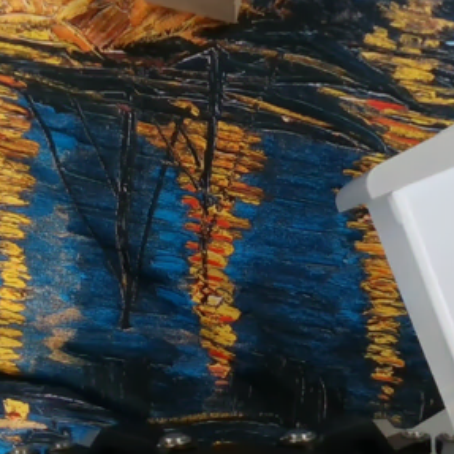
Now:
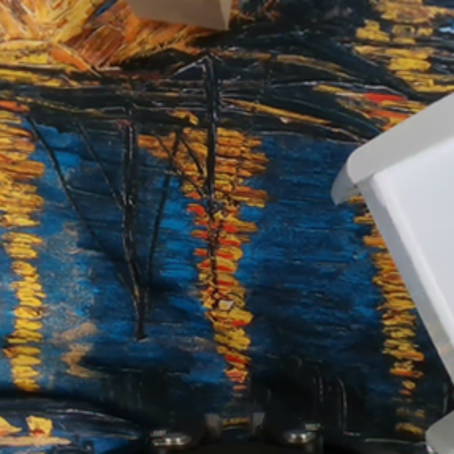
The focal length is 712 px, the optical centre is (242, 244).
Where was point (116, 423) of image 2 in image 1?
[95, 411]
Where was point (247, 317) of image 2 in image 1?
[235, 313]
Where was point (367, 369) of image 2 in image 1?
[349, 372]
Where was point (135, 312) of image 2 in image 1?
[121, 301]
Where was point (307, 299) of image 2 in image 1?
[295, 300]
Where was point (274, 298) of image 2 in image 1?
[262, 296]
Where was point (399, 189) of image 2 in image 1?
[415, 207]
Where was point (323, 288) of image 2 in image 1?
[312, 290]
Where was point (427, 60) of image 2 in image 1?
[431, 72]
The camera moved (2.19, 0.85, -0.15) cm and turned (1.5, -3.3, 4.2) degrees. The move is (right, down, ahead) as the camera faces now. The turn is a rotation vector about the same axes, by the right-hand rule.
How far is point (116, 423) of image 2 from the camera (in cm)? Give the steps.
In image 1: (95, 411)
Lens distortion: small
Without the rotation = (95, 411) rotated by (-1.5, 3.3, -4.2) degrees = (150, 438)
Disparity in x = 150 - 116 = 34 px
Pixels from centre = 150 - 242 = -92 px
Depth = (focal length * move right - pixels from centre * move ahead) / disparity = (712 * 2.19 - (-92) * (-0.15)) / 34 = (1559.28 - 13.8) / 34 = 1545.48 / 34 = 45.5 cm
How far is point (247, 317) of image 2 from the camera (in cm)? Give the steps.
In image 1: (235, 313)
Lens distortion: small
Without the rotation = (235, 313) rotated by (-1.5, 3.3, -4.2) degrees = (282, 331)
Disparity in x = 282 - 247 = 35 px
Pixels from centre = 282 - 242 = 40 px
Depth = (focal length * move right - pixels from centre * move ahead) / disparity = (712 * 2.19 - 40 * (-0.15)) / 35 = (1559.28 - (-6)) / 35 = 1565.28 / 35 = 44.7 cm
